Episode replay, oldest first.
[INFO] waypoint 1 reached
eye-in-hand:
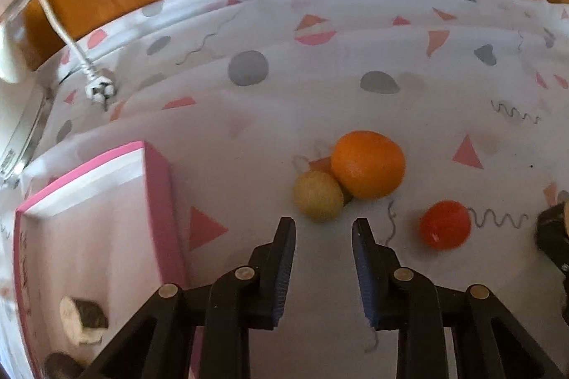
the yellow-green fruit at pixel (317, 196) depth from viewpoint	12.7 centimeters
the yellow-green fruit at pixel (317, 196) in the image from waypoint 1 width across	2.5 centimeters
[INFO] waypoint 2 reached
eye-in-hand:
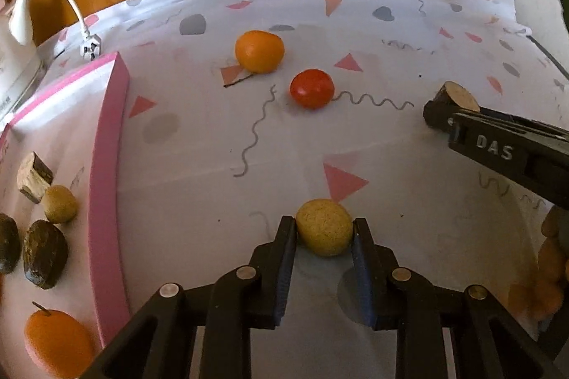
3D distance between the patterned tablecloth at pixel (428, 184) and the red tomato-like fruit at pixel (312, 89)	9.6 centimeters
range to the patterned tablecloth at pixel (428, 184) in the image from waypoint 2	14.7 centimeters
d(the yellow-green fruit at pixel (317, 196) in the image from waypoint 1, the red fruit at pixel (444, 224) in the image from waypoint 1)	6.8 centimeters
